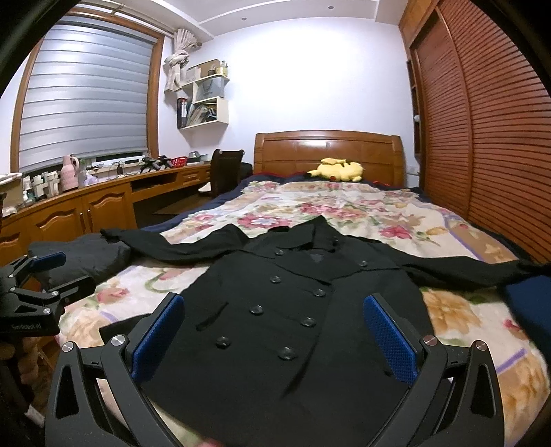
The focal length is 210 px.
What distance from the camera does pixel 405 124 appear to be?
131.5 cm

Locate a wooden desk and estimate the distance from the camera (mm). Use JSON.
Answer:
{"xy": [103, 196], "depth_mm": 838}

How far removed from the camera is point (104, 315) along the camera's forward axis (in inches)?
9.39

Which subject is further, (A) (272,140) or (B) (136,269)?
(A) (272,140)

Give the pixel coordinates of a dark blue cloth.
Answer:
(530,303)

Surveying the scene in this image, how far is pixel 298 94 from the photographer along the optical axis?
1497 mm

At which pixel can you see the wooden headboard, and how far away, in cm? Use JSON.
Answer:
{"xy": [327, 151], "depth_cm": 154.0}

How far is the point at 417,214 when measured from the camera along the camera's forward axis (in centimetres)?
68.1

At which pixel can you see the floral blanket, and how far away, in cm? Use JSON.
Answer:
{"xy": [348, 213], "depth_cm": 78.6}

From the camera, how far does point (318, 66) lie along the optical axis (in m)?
1.350

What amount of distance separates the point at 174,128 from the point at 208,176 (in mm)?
612

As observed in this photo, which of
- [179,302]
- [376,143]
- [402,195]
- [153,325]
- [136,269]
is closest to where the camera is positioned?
[153,325]

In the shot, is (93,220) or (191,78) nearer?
(93,220)

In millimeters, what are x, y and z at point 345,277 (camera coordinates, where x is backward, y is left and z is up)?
(-345, -116, -60)

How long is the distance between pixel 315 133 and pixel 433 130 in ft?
2.987

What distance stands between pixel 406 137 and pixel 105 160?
2.258m

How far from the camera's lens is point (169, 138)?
164.5 cm

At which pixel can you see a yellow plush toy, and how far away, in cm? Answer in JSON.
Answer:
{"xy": [339, 170], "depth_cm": 141.1}

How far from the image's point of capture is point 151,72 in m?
1.204

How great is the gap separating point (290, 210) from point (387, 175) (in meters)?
1.039

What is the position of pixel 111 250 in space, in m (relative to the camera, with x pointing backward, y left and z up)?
(-0.398, 0.372, -0.022)

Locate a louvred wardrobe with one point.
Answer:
(489, 131)

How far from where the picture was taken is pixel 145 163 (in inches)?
51.58
